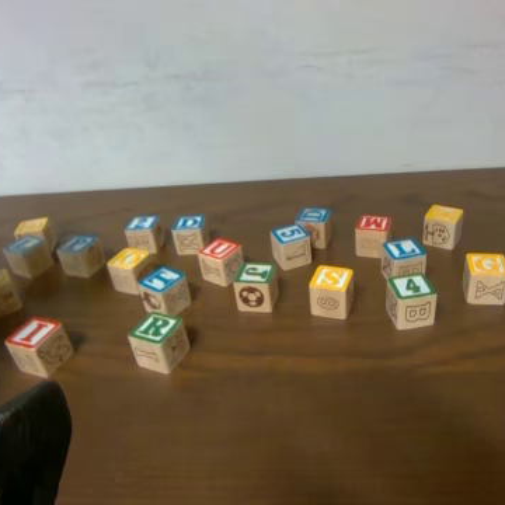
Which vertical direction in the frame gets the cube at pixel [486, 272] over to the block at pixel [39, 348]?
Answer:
down
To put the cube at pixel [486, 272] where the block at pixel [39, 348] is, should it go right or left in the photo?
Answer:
left
